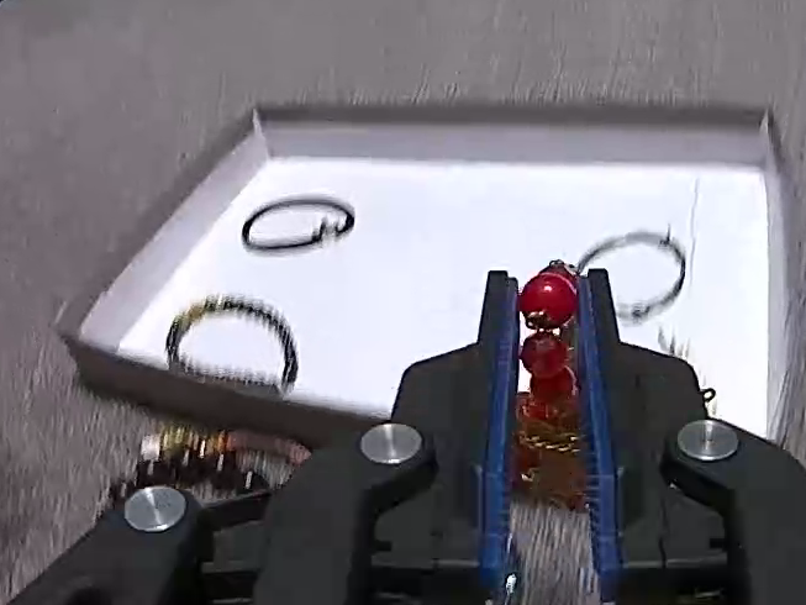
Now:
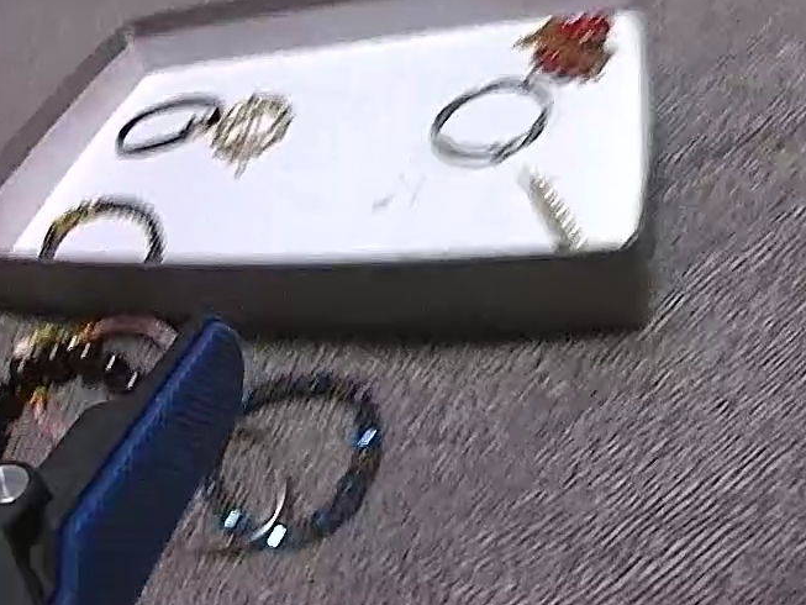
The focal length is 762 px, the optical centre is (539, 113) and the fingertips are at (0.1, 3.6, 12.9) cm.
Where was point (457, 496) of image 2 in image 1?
out of view
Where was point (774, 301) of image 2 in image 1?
out of view
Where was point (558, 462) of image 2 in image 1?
out of view
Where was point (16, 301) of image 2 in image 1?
[140, 396]
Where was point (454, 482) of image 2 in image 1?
out of view
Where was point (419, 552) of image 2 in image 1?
out of view
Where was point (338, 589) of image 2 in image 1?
out of view
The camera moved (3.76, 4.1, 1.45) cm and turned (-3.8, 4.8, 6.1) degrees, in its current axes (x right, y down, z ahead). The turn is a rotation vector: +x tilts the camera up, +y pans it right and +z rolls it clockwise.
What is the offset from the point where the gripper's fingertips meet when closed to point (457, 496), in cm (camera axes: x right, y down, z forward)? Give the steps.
In image 1: out of view, so can't triangulate
Depth by eye ≈ 17.9 cm
Right of the camera ≈ -2.1 cm
Down from the camera ≈ 10.0 cm
From the fingertips = (right, down, depth) - fingertips = (-2.1, 10.0, 17.9) - (0.1, 3.6, 12.9) = (-2.2, 6.4, 5.0) cm
Between the fingers? no
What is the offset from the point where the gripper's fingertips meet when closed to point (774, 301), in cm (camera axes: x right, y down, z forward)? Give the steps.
In image 1: out of view, so can't triangulate
Depth by eye ≈ 21.3 cm
Right of the camera ≈ 7.0 cm
Down from the camera ≈ 5.6 cm
From the fingertips = (right, down, depth) - fingertips = (7.0, 5.6, 21.3) - (0.1, 3.6, 12.9) = (6.9, 2.0, 8.4) cm
Between the fingers? no
